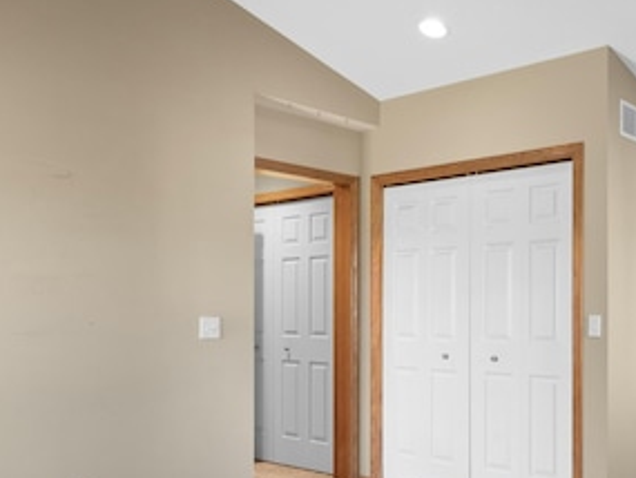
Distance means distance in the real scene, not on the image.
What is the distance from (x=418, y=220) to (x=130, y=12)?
79.1 inches

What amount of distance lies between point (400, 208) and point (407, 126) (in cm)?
54

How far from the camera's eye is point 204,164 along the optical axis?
169 inches

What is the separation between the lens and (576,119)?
13.1 ft

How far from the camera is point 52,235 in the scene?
3.76 m

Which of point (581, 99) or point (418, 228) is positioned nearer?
point (581, 99)

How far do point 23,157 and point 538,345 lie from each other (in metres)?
2.75

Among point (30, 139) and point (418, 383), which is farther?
point (418, 383)

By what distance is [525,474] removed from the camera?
4140mm

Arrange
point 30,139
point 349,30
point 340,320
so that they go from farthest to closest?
point 340,320 > point 349,30 > point 30,139

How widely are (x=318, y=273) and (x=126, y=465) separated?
216cm

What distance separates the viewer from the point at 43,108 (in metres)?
3.78

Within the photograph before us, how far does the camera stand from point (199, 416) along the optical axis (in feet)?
13.6

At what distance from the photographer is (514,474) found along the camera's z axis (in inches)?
165

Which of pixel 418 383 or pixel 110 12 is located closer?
pixel 110 12

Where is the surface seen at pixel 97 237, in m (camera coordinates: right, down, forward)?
(-1.02, 0.01, 3.89)

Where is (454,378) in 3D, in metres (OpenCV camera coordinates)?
(0.86, 0.88, 4.59)

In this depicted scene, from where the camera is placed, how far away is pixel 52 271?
12.3ft

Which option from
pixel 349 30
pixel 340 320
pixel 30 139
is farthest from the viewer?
pixel 340 320

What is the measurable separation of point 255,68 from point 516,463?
9.05 feet

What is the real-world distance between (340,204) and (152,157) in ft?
5.12

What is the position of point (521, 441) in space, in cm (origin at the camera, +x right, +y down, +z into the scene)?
(119, 119, 419)

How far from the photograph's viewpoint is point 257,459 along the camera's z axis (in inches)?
237
